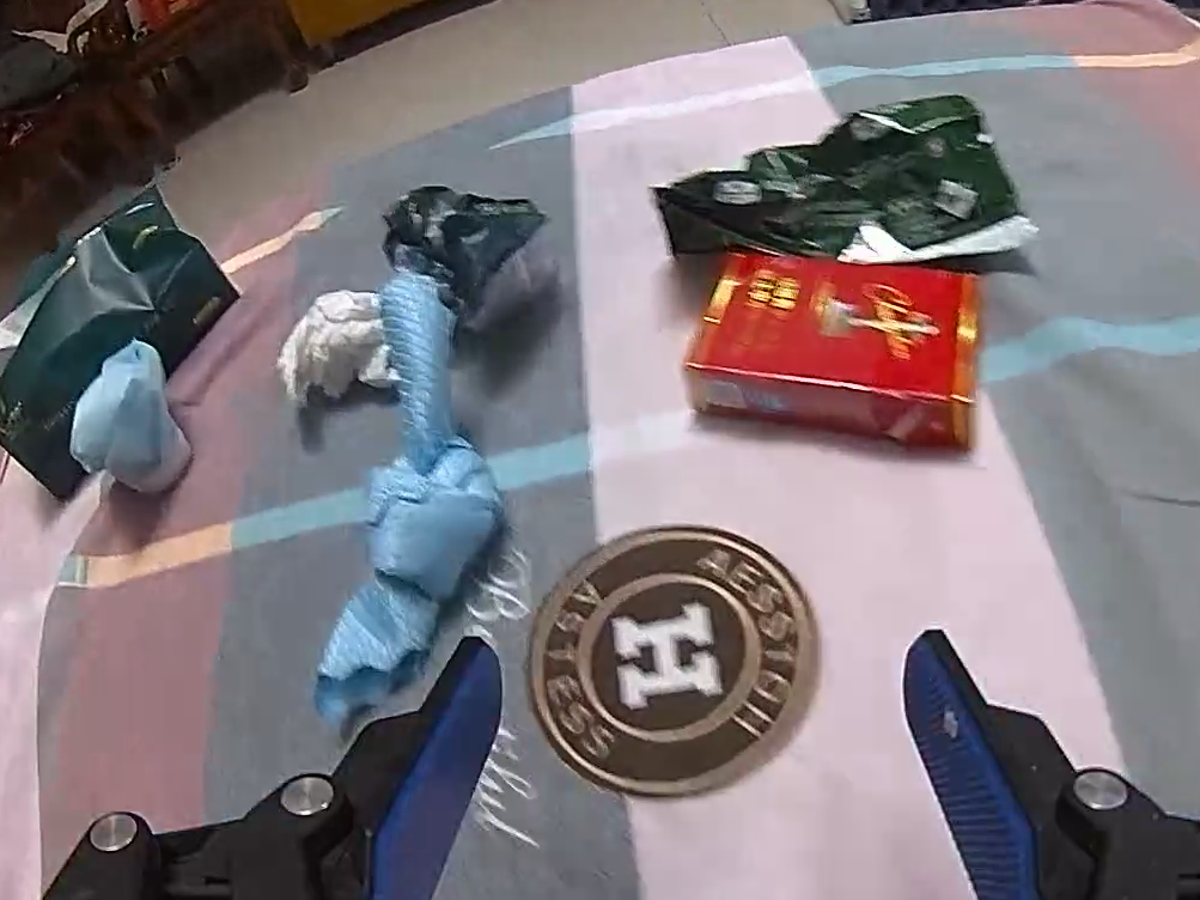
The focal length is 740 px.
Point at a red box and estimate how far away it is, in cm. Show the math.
Position in the image: (822, 342)
Edge pixels: (694, 339), (975, 360)
Size in pixels = √((975 − 694)² + (360 − 339)²) = 282 px
Physical size ≈ 8.7 cm
Distance from the camera = focal length × physical size ÷ size in pixels = 740 × 8.7 ÷ 282 = 22.8 cm
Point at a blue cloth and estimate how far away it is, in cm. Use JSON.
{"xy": [436, 510], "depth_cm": 20.3}
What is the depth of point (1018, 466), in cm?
21.1
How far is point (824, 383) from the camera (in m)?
0.216
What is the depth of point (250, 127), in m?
1.704
